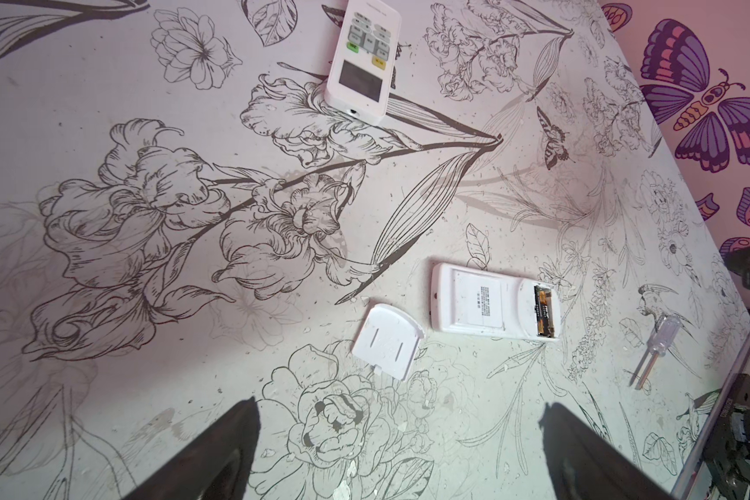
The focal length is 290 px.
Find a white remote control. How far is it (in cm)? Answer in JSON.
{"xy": [359, 83], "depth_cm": 25.8}
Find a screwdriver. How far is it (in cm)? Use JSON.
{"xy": [667, 327], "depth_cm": 39.7}
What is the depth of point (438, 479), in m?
0.220
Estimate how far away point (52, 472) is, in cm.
14.1
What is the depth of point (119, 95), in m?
0.192
